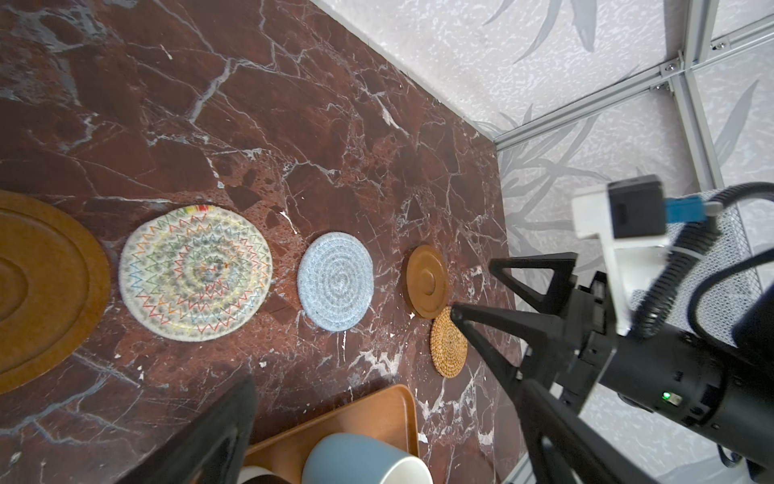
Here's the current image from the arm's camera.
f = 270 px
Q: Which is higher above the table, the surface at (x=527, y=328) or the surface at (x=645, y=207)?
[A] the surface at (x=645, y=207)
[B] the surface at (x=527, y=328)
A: A
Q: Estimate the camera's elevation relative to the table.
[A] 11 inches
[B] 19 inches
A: A
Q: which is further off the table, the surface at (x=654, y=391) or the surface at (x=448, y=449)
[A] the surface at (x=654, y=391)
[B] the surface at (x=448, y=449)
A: A
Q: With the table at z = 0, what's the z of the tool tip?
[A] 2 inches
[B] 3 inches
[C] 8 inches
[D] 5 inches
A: C
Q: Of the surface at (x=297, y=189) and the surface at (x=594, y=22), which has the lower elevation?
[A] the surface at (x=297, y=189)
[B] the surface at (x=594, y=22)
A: A
